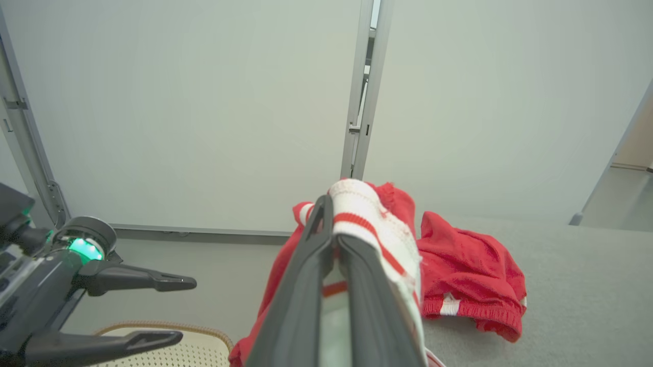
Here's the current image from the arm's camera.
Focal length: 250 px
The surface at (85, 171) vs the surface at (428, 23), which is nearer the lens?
the surface at (428, 23)

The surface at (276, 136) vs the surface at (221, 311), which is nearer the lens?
the surface at (221, 311)

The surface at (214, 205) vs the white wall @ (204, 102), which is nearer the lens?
the white wall @ (204, 102)

